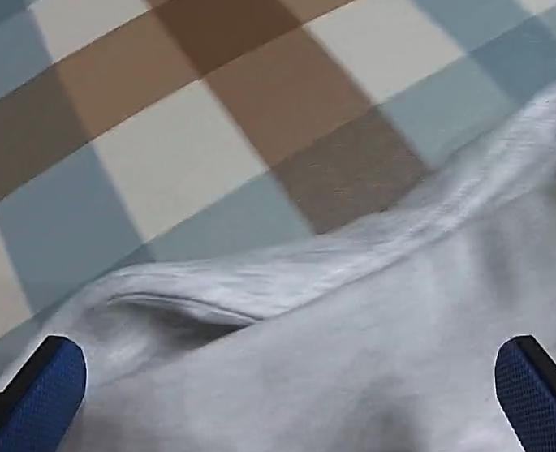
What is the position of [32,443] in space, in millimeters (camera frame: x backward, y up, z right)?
(-85, -44, -49)

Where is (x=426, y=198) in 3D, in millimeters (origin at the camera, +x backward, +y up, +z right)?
(-214, 12, 66)

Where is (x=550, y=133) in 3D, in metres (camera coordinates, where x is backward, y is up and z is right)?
(-0.221, 0.045, 0.137)

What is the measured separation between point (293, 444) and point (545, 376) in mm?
107

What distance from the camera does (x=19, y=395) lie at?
86 millimetres

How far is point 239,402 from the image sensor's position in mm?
176

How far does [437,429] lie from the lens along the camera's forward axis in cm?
16.9

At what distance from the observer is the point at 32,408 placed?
0.087 meters

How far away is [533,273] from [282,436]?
0.124 metres

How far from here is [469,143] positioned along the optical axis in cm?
22.8

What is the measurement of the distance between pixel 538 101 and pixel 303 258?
14.7 centimetres

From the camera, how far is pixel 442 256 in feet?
0.653

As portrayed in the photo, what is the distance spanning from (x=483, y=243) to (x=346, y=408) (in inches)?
3.56

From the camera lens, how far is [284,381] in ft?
0.586

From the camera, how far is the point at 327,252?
20.2 cm

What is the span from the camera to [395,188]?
224 millimetres
